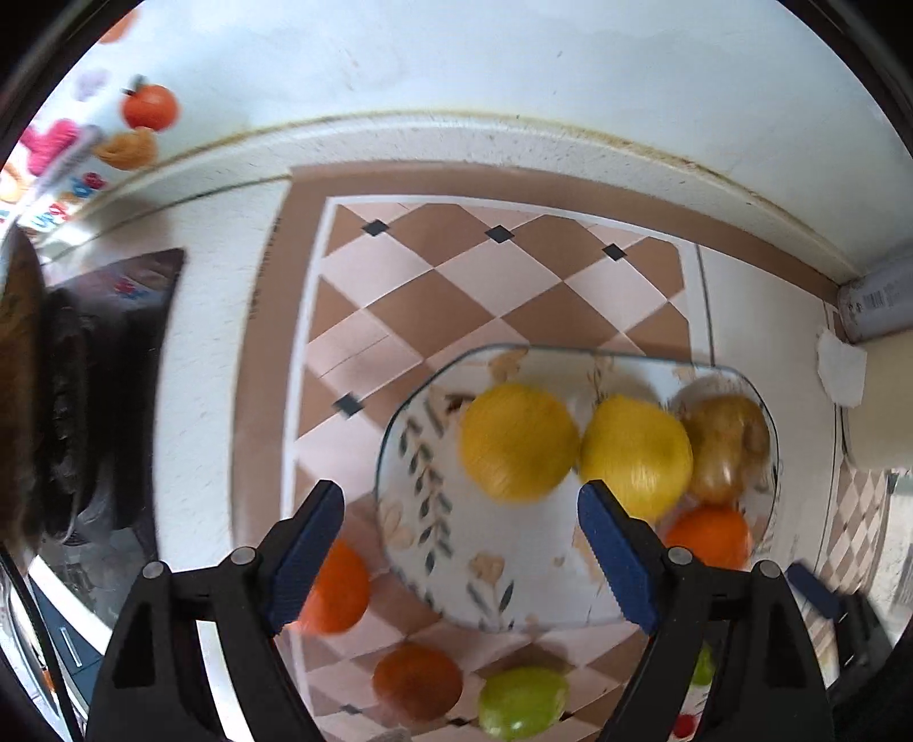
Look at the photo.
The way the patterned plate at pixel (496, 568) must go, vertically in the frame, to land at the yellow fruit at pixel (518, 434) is up.
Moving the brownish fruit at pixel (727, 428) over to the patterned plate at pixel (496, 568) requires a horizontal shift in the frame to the left.
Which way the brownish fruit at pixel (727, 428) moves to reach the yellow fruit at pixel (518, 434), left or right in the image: left.
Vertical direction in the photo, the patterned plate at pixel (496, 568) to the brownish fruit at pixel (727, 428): up.
